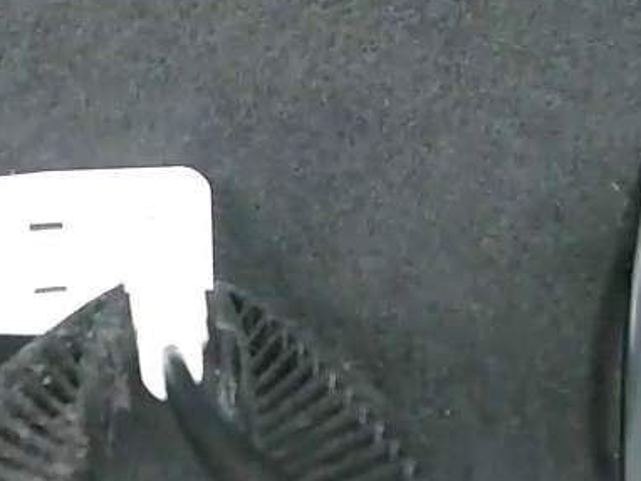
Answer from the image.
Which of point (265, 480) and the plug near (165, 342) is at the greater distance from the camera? the plug near (165, 342)
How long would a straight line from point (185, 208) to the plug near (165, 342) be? 25 millimetres
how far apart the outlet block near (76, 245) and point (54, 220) 6 millimetres
